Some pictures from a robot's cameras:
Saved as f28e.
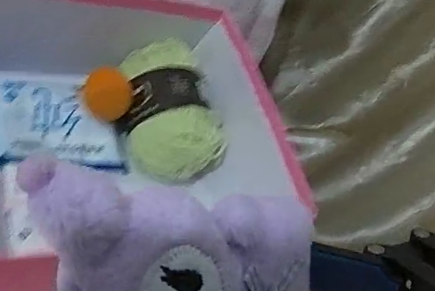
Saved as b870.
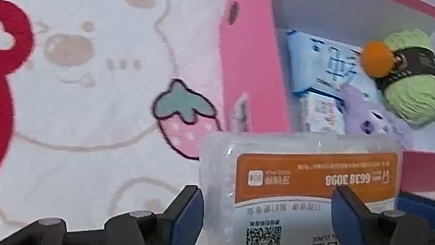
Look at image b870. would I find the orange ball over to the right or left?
right
